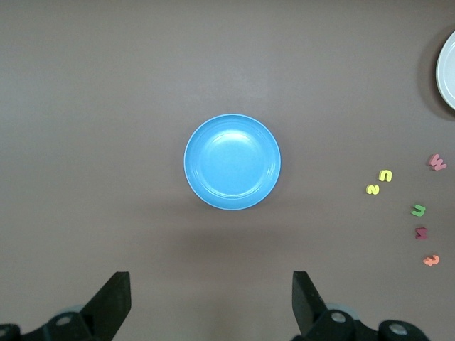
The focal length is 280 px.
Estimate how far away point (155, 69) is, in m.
0.563
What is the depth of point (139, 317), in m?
0.635
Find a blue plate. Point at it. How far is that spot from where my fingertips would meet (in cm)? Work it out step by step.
Where the fingertips would meet: pixel (212, 277), depth ≈ 16.4 cm
Blue plate: pixel (231, 159), depth ≈ 58.0 cm
Forward = object depth - fingertip depth = 58.0 - 16.4 = 41.6 cm
Right of the fingertips ≈ 1.4 cm
Down from the fingertips ≈ -9.2 cm
Distance = sqrt(forward^2 + right^2 + down^2) = sqrt(41.6^2 + 1.4^2 + (-9.2)^2) = 42.6 cm
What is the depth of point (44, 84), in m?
0.568
